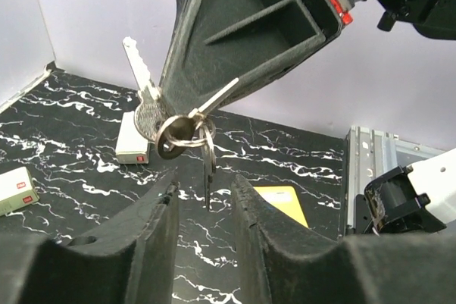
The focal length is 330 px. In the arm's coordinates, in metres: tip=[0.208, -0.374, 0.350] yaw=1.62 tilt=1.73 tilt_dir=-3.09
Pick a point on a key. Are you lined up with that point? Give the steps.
Key: pixel (150, 115)
Where the gripper would land if it went straight down: (204, 180)
Error right in the picture ≈ -0.022 m
Error up in the picture ≈ -0.003 m
Picture right, in the arm's axes = (cos(yaw), sin(yaw)) = (cos(1.62), sin(1.62)) = (-0.049, 0.999)
Picture up, in the arm's axes = (-sin(yaw), cos(yaw)) = (-0.999, -0.049)
Move = error right · picture right + error up · picture up = -0.022 · (-0.049, 0.999) + (-0.003) · (-0.999, -0.049) = (0.004, -0.022) m
Target = tip + move = (0.208, -0.374) + (0.004, -0.022) = (0.212, -0.396) m
Length of the move = √(0.004² + (-0.022)²) = 0.022 m
Lined up (within 0.02 m)? 0.022 ≥ 0.02, so no
